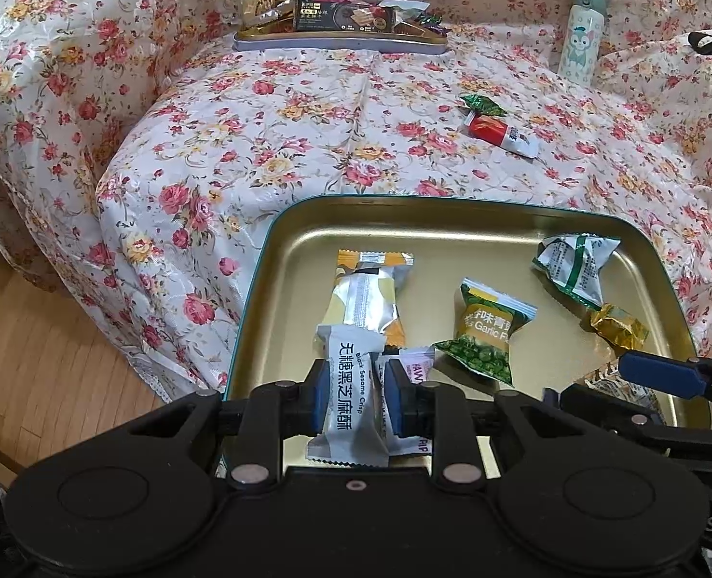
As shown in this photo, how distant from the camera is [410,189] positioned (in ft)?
0.882

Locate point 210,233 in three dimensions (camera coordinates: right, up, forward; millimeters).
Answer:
(-106, 40, 246)

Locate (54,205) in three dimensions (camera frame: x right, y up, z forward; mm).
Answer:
(-295, 81, 253)

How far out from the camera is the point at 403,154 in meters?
0.296

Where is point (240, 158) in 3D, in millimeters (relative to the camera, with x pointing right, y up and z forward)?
(-98, 110, 281)

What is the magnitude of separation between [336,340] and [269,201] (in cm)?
12.5

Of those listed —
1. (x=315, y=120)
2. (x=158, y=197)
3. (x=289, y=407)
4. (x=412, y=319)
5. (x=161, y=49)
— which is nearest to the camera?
(x=289, y=407)

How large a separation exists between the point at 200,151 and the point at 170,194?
0.182 ft

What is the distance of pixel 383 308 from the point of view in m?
0.219

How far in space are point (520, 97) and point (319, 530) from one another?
50.0 centimetres

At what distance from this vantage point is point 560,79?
0.434m

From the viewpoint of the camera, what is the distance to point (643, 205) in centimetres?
29.8

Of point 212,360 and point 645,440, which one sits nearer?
point 645,440

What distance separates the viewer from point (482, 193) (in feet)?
0.888

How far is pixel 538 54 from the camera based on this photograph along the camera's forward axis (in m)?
0.512

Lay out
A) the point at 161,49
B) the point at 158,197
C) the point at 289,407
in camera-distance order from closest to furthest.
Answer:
the point at 289,407, the point at 158,197, the point at 161,49

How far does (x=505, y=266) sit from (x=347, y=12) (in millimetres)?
407

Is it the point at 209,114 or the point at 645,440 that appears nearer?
the point at 645,440

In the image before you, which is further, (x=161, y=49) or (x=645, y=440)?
(x=161, y=49)

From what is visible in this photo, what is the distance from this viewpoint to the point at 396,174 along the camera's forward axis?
27.8 cm

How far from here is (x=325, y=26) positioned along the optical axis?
393mm

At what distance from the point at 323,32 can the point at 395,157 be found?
0.264m

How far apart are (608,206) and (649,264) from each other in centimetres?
8.1
